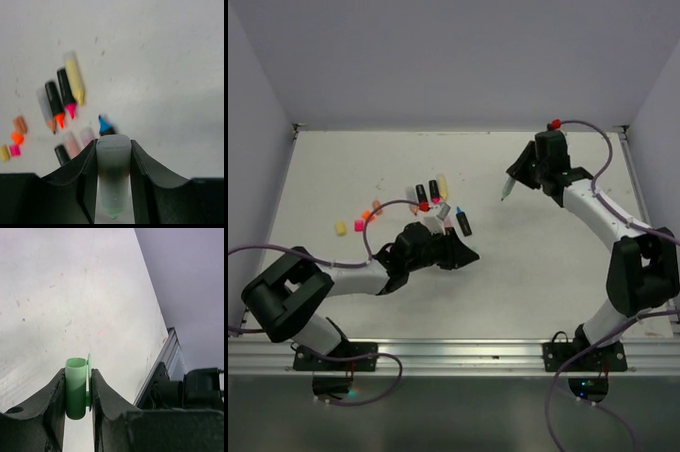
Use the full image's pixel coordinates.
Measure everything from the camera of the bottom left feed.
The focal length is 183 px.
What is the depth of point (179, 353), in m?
0.66
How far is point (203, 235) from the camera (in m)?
0.49
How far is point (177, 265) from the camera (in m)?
0.56
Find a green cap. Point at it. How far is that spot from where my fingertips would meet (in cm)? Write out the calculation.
Where the fingertips would meet: at (82, 371), depth ≈ 14.8 cm
Green cap: at (75, 391), depth ≈ 11.9 cm
Ahead = object depth − fingertip depth = 11.9 − 14.8 = -2.9 cm
Right of the fingertips ≈ -0.3 cm
Down from the fingertips ≈ 0.9 cm
Distance = √(ahead² + right² + down²) = √((-2.9)² + (-0.3)² + 0.9²) = 3.1 cm
